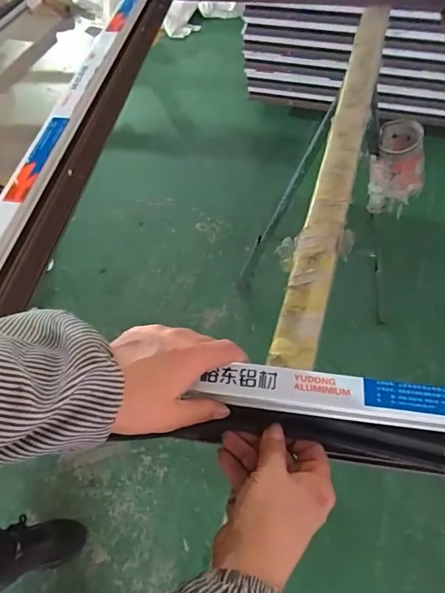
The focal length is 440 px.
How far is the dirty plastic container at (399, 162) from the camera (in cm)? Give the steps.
Endpoints: (404, 119), (397, 217)
True size ≈ 21.4 cm
Apparent size = sqrt((404 - 397)^2 + (217 - 119)^2) = 98 px
Depth = focal length * true size / apparent size = 440 * 21.4 / 98 = 96.1 cm
